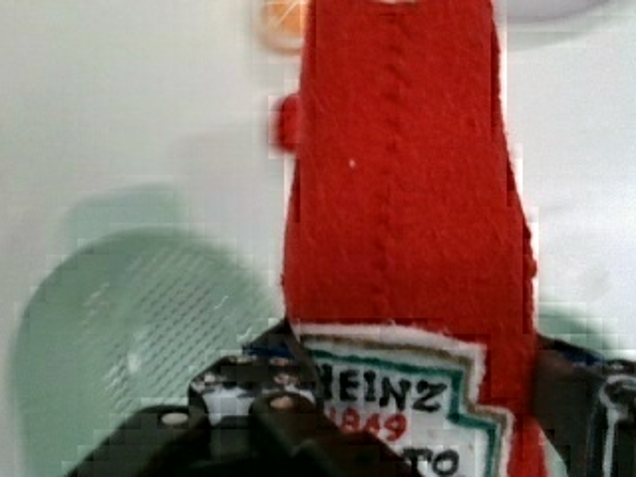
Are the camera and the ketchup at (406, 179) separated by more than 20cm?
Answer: no
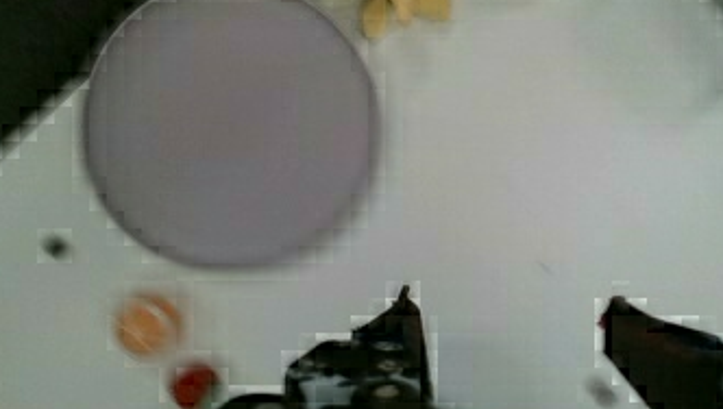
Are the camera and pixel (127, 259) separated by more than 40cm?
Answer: yes
